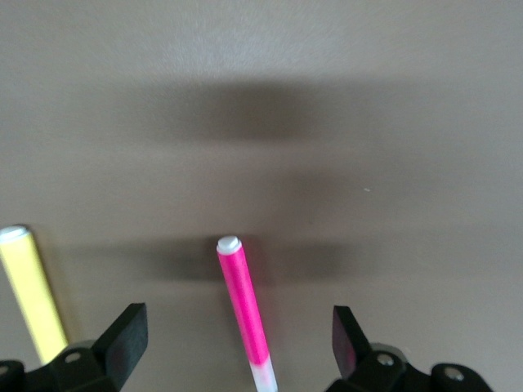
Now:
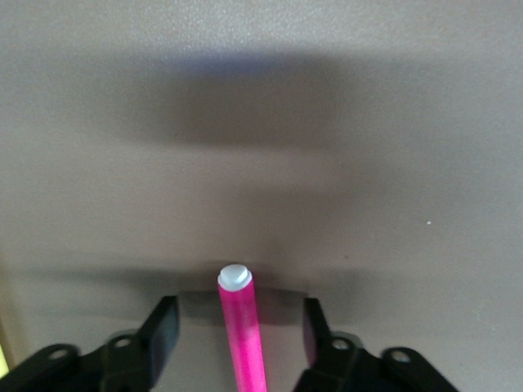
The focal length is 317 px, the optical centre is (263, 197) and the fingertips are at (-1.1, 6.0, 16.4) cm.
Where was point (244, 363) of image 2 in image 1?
[244, 313]
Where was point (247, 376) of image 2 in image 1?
[248, 324]
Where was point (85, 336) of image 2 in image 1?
[114, 297]
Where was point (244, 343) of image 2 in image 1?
[243, 297]
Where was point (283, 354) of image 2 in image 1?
[275, 303]
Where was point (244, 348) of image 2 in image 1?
[243, 301]
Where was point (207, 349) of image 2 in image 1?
[214, 304]
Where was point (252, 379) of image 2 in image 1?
[252, 326]
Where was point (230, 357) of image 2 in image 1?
[232, 309]
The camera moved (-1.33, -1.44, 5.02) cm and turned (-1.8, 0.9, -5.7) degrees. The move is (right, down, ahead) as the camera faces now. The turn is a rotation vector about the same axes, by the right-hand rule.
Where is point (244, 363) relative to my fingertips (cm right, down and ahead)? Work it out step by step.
In image 1: (244, 313)
Lens distortion: small
Without the rotation = (244, 313) rotated by (1.8, -0.9, 5.7) degrees = (228, 299)
Disparity in y = 299 − 363 = -64 px
Pixels from centre = 299 − 197 = 102 px
Depth = (focal length × move down − pixels from centre × move ahead) ÷ disparity = (317 × (-1.44) − 102 × 5.02) ÷ (-64) = (-456.48 − 512.04) ÷ (-64) = -968.52 ÷ (-64) = 15.1 cm
Right of the camera = (x − centre x) × depth ÷ focal length = (244 − 263) × 15.1 ÷ 317 = -0.9 cm
Down from the camera = (y − centre y) × depth ÷ focal length = (363 − 197) × 15.1 ÷ 317 = 7.9 cm
From the fingertips = (right, down, depth) − fingertips = (-0.9, 7.9, 15.1) − (-1.1, 6.0, 16.4) = (0.2, 1.9, -1.3) cm
Between the fingers? no
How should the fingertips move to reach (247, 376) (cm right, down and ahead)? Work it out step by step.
In image 1: (248, 324)
Lens distortion: small
Without the rotation = (248, 324) rotated by (1.8, -0.9, 5.7) degrees = (231, 310)
Disparity in y = 310 − 376 = -66 px
Pixels from centre = 310 − 197 = 113 px
Depth = (focal length × move down − pixels from centre × move ahead) ÷ disparity = (317 × (-1.44) − 113 × 5.02) ÷ (-66) = (-456.48 − 567.26) ÷ (-66) = -1023.74 ÷ (-66) = 15.5 cm
Right of the camera = (x − centre x) × depth ÷ focal length = (247 − 263) × 15.5 ÷ 317 = -0.8 cm
Down from the camera = (y − centre y) × depth ÷ focal length = (376 − 197) × 15.5 ÷ 317 = 8.8 cm
From the fingertips = (right, down, depth) − fingertips = (-0.8, 8.8, 15.5) − (-1.1, 6.0, 16.4) = (0.3, 2.8, -0.9) cm
Between the fingers? no
